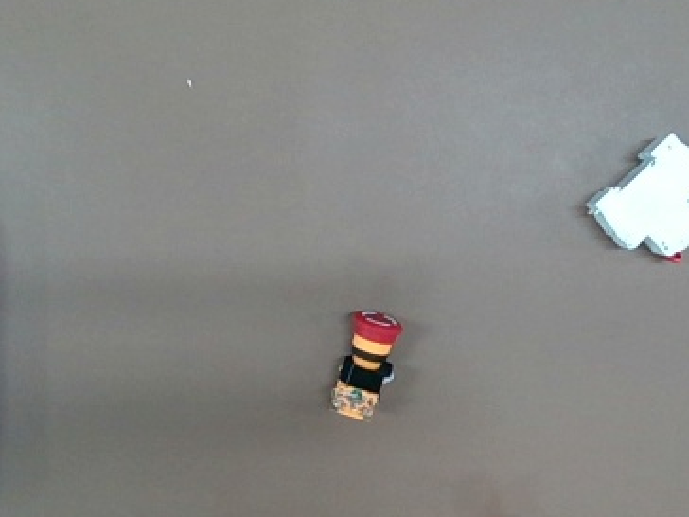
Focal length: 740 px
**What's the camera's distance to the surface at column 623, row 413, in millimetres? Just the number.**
549

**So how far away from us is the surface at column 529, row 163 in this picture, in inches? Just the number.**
21.4

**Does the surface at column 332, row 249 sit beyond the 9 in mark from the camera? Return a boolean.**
true

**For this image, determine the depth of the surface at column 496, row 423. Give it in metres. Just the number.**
0.561

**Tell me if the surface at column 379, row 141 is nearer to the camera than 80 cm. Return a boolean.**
true

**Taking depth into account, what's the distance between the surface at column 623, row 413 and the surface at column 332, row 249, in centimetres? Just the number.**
26.2

